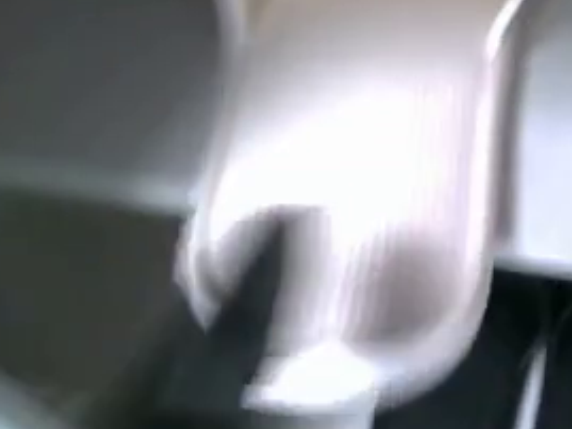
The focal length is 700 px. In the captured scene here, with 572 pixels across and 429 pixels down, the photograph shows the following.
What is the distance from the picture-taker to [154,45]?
23.4cm

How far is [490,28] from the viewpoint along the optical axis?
20.5 cm

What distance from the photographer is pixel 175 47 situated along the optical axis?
0.232 m

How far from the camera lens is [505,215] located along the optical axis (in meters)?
0.178

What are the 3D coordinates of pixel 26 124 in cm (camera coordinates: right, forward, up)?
(-7.4, 22.9, 2.6)

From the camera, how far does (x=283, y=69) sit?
202 mm

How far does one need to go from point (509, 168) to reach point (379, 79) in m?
0.044

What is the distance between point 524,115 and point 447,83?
0.024 meters

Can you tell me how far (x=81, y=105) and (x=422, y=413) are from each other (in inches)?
9.72

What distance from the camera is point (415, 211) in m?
0.171

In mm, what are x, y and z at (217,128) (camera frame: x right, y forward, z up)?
(-18, 204, 24)

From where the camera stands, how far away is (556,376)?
14.61 inches

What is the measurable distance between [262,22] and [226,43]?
0.019m

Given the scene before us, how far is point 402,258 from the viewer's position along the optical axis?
0.539 ft

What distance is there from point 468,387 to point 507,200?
22.8cm

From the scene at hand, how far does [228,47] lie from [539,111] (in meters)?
0.095

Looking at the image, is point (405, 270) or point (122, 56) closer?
point (405, 270)

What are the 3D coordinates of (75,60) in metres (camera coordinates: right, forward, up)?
(-0.062, 0.236, 0.047)

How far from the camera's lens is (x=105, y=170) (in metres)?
0.213
